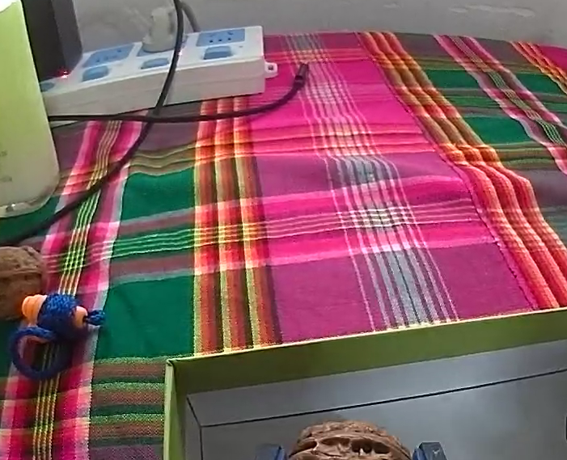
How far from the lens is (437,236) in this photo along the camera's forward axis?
0.671ft

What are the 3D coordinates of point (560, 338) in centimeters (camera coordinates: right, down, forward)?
(8.5, 3.1, 13.4)

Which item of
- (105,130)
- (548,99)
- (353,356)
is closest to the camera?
(353,356)

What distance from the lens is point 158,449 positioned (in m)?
0.137

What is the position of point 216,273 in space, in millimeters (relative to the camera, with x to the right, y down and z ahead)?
(-26, 16, 193)

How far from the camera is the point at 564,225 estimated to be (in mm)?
210

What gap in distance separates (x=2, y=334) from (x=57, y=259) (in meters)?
0.044

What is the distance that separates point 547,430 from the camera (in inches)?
5.17

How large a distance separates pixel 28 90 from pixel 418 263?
0.655ft

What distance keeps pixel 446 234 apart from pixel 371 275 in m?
0.044

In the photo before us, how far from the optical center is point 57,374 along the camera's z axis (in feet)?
0.526

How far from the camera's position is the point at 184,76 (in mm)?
304

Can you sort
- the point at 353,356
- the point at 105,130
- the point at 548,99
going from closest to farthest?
the point at 353,356 < the point at 105,130 < the point at 548,99

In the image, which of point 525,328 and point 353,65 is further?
point 353,65

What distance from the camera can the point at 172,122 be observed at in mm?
273

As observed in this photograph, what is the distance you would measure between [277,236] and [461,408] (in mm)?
103

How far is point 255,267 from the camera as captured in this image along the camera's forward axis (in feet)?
0.638

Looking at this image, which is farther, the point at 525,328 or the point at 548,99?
the point at 548,99

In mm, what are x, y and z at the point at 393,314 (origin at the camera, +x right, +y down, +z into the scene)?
(39, 30, 173)

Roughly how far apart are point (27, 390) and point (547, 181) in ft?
0.835

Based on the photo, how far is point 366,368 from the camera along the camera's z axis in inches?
5.14

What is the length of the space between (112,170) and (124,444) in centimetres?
15.7

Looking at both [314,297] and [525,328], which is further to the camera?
[314,297]
